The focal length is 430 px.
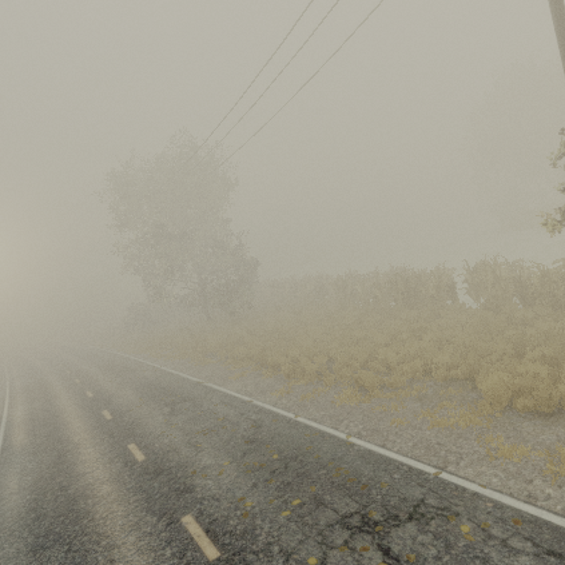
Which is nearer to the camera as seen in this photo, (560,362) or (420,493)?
(420,493)

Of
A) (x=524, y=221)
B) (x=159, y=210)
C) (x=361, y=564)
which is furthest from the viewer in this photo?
(x=524, y=221)

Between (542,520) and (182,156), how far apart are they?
31.5m

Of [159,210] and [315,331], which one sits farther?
[159,210]

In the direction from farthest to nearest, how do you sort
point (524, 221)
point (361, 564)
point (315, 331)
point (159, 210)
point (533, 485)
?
point (524, 221)
point (159, 210)
point (315, 331)
point (533, 485)
point (361, 564)

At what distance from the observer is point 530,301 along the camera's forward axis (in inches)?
605

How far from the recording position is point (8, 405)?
76.2 ft

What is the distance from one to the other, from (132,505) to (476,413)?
7263mm

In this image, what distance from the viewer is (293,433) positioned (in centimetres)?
1023

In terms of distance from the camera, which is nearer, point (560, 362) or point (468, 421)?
point (468, 421)

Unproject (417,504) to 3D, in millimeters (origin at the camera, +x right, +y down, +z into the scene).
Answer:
(2013, 3335, 6653)

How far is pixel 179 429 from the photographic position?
40.2 ft

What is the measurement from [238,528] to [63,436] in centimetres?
1024

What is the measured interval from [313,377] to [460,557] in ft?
28.7

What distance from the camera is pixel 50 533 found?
8568mm

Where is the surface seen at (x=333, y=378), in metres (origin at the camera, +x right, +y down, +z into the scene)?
(1.52, 2.94, 13.30)

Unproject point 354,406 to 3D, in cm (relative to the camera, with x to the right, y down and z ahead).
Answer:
(184, 322, 1131)

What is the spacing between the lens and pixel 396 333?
1614 cm

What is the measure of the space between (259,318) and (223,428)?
18218 millimetres

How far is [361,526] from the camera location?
6.42m
